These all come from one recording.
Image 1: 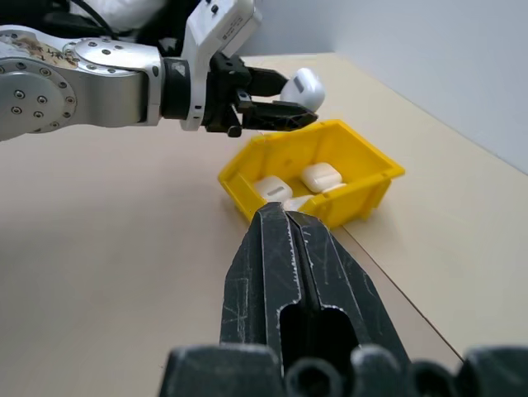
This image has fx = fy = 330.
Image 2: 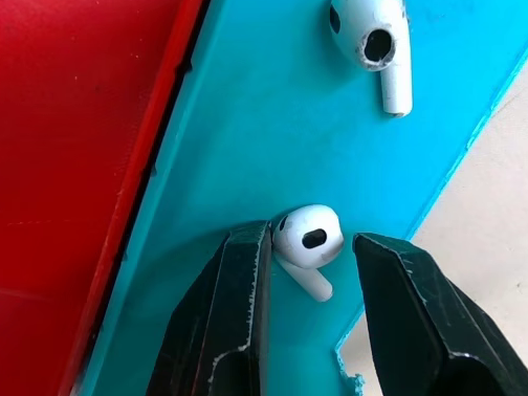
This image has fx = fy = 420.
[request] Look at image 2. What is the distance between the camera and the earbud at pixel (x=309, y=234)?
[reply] about 97 mm
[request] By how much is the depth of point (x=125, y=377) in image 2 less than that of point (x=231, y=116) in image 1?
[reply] 187 mm
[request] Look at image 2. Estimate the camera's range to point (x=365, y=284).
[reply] about 86 mm
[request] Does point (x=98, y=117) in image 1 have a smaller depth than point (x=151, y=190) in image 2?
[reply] no
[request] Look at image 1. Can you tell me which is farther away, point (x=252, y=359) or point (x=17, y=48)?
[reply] point (x=17, y=48)
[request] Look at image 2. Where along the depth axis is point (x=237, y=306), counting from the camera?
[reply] about 64 mm
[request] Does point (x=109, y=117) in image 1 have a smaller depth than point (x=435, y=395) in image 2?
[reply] no
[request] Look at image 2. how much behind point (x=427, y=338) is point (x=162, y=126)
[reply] about 20 mm
